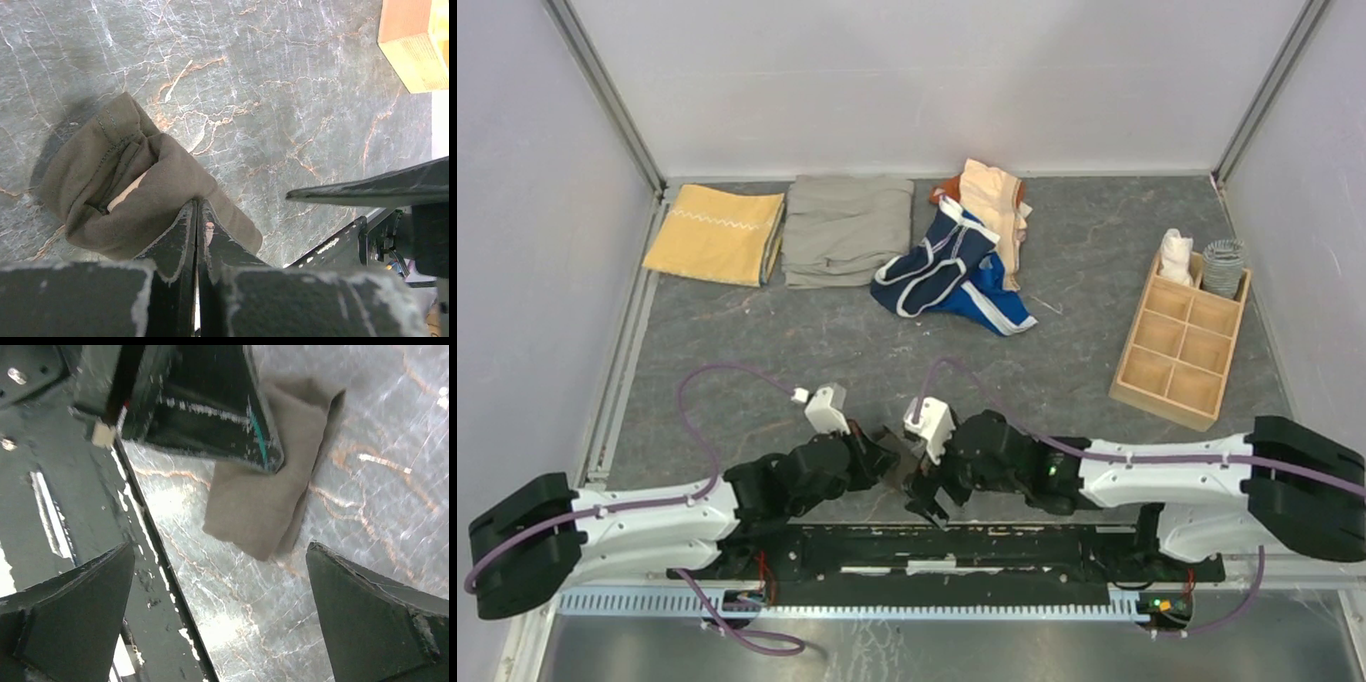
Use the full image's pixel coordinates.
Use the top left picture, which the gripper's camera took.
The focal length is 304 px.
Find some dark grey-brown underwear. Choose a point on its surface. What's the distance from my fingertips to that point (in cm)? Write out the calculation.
Where the fingertips would meet: at (196, 207), depth ≈ 14.9 cm
Dark grey-brown underwear: at (131, 182), depth ≈ 13.5 cm
Forward = object depth - fingertip depth = 13.5 - 14.9 = -1.4 cm
Right of the fingertips ≈ -2.9 cm
Down from the fingertips ≈ -1.3 cm
Total distance = √(forward² + right² + down²) = √((-1.4)² + (-2.9)² + (-1.3)²) = 3.5 cm
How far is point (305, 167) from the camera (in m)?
0.278
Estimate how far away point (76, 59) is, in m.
0.140
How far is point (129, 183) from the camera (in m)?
0.135
